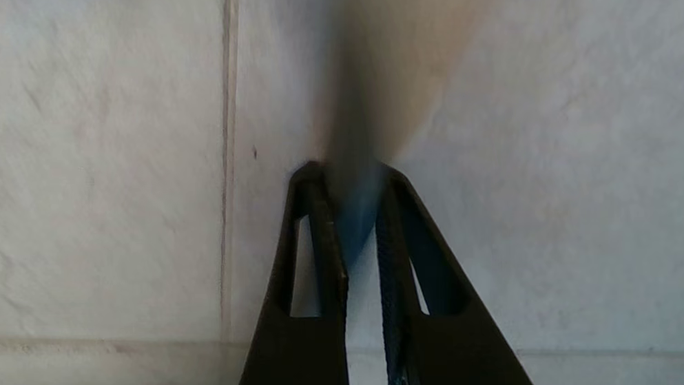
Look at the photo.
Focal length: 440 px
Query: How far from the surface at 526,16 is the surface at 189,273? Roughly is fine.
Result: 111 mm
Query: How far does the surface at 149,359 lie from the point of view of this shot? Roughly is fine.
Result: 140 mm
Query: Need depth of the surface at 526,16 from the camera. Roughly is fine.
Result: 107 mm
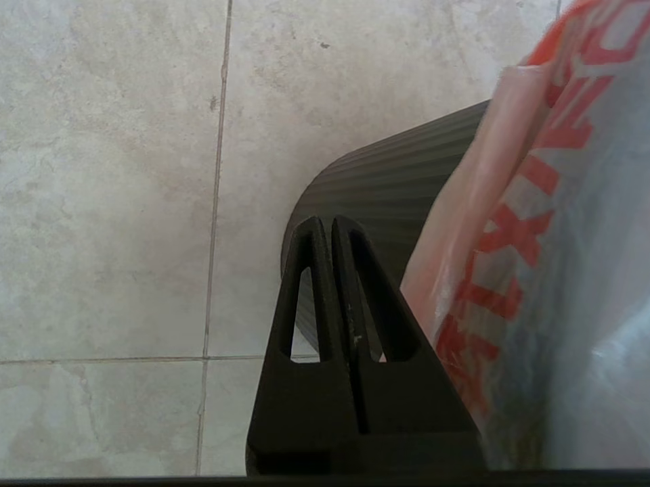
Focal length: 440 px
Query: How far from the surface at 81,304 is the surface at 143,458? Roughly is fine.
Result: 131 mm
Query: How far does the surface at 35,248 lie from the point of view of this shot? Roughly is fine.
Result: 286 mm
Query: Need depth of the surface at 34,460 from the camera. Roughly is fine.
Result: 298 mm
